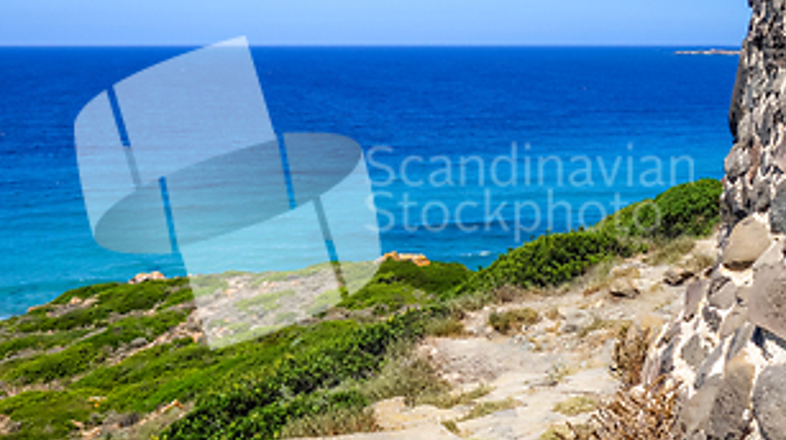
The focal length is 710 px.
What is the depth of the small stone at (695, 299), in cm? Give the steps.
Edge pixels: (699, 278), (685, 320)
Actual span ≈ 32.1 cm
Apparent span = √((699 - 685)² + (320 - 278)²) = 44 px
Depth = focal length · actual span / apparent span = 710 · 32.1 / 44 = 518.0 cm
